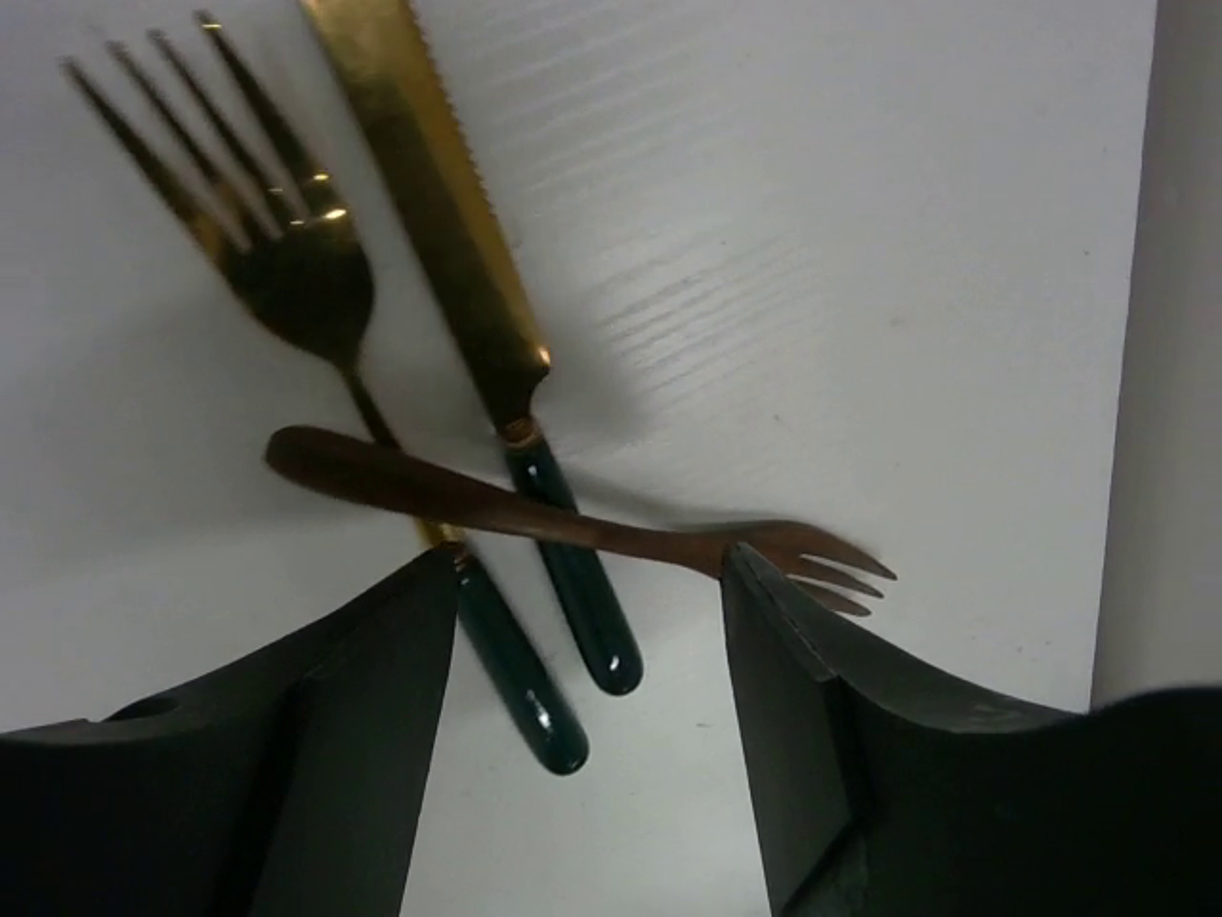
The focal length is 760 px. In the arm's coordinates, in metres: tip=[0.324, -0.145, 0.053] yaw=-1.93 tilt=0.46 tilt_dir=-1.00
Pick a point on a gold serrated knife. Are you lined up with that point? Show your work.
Gold serrated knife: at (375, 46)
Going straight down, the gripper lands at: (563, 504)
Gap right in the image ≈ -0.026 m
Gap up in the image ≈ 0.090 m
Image right, in the arm's axes = (cos(yaw), sin(yaw)) = (cos(-1.93), sin(-1.93)) = (-0.352, -0.936)
Image up, in the arm's axes = (-sin(yaw), cos(yaw)) = (0.936, -0.352)
Move = gap right × image right + gap up × image up = -0.026 × (-0.352, -0.936) + 0.090 × (0.936, -0.352) = (0.093, -0.007) m
Target = tip + move = (0.324, -0.145) + (0.093, -0.007) = (0.417, -0.152) m
Length of the move = √(0.093² + (-0.007)²) = 0.093 m
Lined up (within 0.02 m)? 0.093 ≥ 0.02, so no
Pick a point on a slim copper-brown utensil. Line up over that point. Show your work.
Slim copper-brown utensil: at (350, 469)
Going straight down, the gripper lands at: (563, 504)
Gap right in the image ≈ -0.042 m
Gap up in the image ≈ 0.016 m
Image right, in the arm's axes = (cos(yaw), sin(yaw)) = (cos(-1.93), sin(-1.93)) = (-0.352, -0.936)
Image up, in the arm's axes = (-sin(yaw), cos(yaw)) = (0.936, -0.352)
Move = gap right × image right + gap up × image up = -0.042 × (-0.352, -0.936) + 0.016 × (0.936, -0.352) = (0.030, 0.034) m
Target = tip + move = (0.324, -0.145) + (0.030, 0.034) = (0.354, -0.111) m
Length of the move = √(0.030² + 0.034²) = 0.045 m
Lined up to begin with (within 0.02 m)? 0.045 ≥ 0.02, so no
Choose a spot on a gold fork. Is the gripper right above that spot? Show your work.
Gold fork: at (294, 262)
Going straight down, the gripper lands at: (563, 504)
Gap right in the image ≈ -0.045 m
Gap up in the image ≈ 0.057 m
Image right, in the arm's axes = (cos(yaw), sin(yaw)) = (cos(-1.93), sin(-1.93)) = (-0.352, -0.936)
Image up, in the arm's axes = (-sin(yaw), cos(yaw)) = (0.936, -0.352)
Move = gap right × image right + gap up × image up = -0.045 × (-0.352, -0.936) + 0.057 × (0.936, -0.352) = (0.069, 0.022) m
Target = tip + move = (0.324, -0.145) + (0.069, 0.022) = (0.393, -0.123) m
Length of the move = √(0.069² + 0.022²) = 0.072 m
Lined up (within 0.02 m)? 0.072 ≥ 0.02, so no
